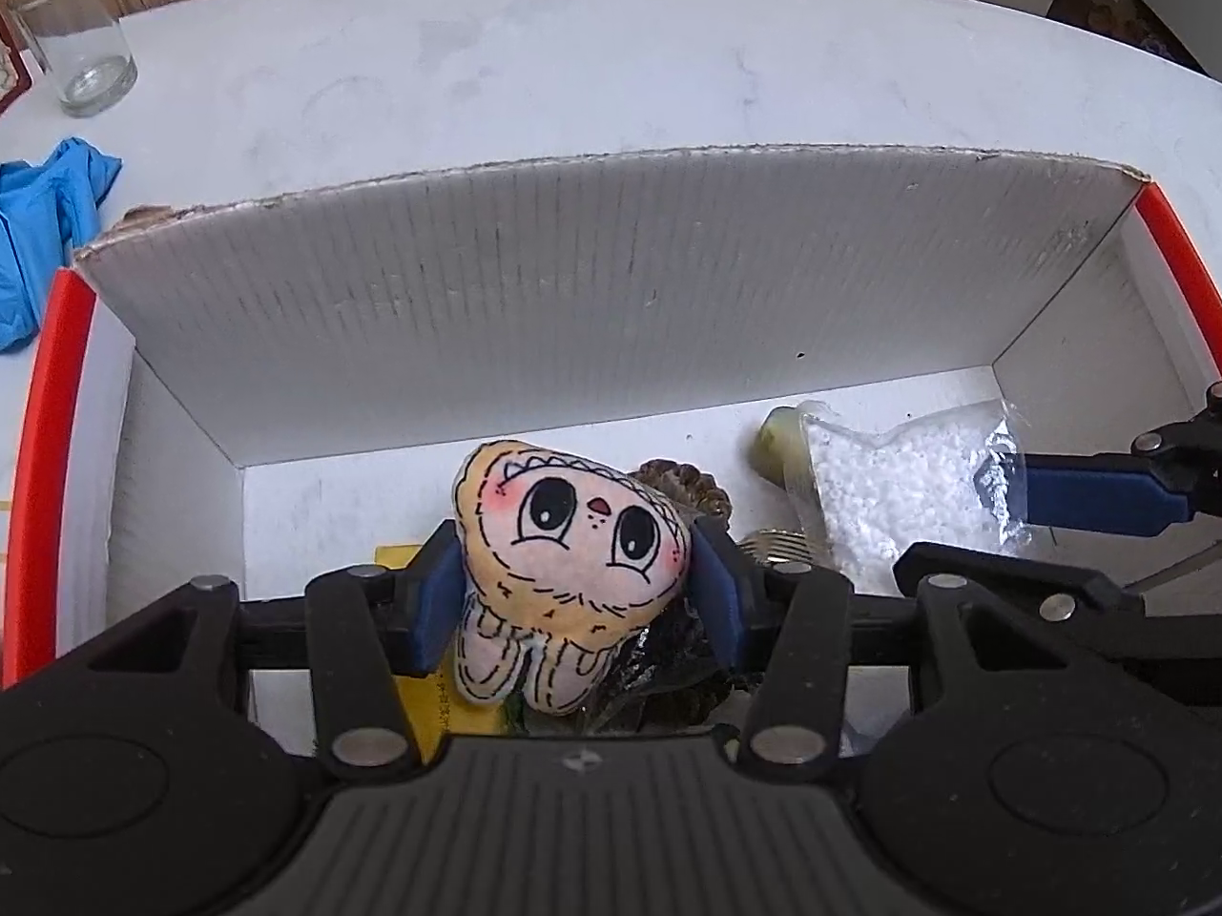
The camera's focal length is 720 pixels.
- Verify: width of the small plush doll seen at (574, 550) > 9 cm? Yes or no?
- No
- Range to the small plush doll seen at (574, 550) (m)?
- Approximately 0.133 m
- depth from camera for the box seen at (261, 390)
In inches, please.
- Approximately 7.0 in
